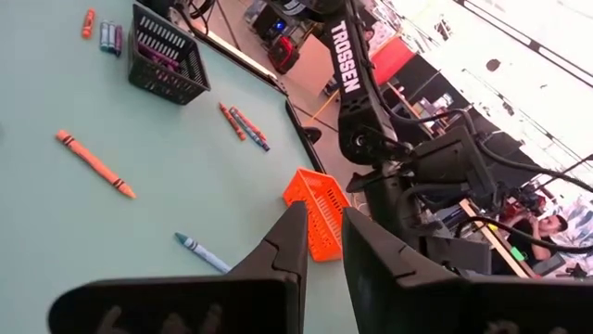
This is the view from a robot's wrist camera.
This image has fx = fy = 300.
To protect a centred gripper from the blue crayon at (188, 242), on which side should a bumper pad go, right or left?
left

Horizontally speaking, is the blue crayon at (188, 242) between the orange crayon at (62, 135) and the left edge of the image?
no

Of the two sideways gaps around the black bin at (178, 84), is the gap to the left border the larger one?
no

